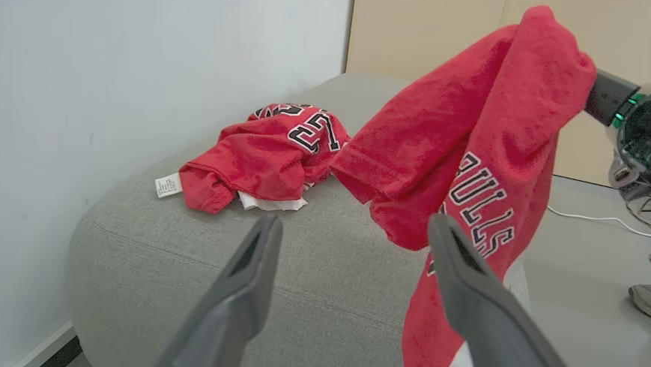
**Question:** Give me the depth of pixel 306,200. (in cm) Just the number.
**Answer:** 45.4

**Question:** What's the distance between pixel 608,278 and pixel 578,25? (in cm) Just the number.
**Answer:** 91.7

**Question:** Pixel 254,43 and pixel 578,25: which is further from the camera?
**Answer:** pixel 578,25

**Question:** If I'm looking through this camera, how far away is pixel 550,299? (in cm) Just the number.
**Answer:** 86.9

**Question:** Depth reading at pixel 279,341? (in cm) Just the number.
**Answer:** 36.0

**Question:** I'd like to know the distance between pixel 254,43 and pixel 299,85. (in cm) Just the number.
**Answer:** 33.6

